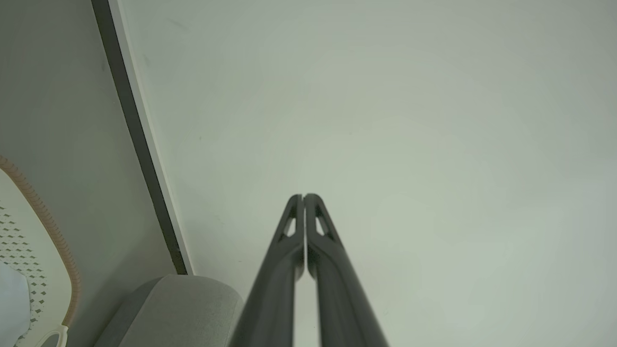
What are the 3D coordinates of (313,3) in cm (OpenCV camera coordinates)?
(1.0, -37.0, 56.7)

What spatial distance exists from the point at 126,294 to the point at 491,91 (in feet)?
3.639

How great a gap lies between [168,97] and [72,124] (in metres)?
0.219

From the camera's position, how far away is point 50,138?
468mm

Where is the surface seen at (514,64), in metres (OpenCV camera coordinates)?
(0.488, -0.258, 0.619)

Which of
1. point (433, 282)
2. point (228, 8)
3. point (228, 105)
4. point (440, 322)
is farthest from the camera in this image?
point (440, 322)

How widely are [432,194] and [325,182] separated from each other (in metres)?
0.330

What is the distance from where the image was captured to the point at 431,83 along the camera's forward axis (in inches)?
25.31

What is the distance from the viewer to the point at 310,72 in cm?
63.3

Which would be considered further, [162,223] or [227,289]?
[162,223]

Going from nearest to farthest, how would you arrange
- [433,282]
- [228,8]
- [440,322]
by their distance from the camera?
[228,8], [433,282], [440,322]

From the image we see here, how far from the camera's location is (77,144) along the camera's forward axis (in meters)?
0.531

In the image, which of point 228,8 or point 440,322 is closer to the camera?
point 228,8

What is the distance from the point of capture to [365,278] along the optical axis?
0.966 meters

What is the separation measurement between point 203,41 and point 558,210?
1.130m

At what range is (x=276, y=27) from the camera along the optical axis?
58.8 cm

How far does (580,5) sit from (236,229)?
1058mm

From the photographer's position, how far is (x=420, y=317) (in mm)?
1071

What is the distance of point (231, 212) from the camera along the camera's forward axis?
833 millimetres

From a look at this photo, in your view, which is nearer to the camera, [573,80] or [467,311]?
[573,80]

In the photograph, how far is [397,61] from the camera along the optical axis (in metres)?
0.621

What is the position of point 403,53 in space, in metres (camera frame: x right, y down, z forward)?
(0.221, -0.280, 0.612)

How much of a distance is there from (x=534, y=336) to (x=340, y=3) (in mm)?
1541
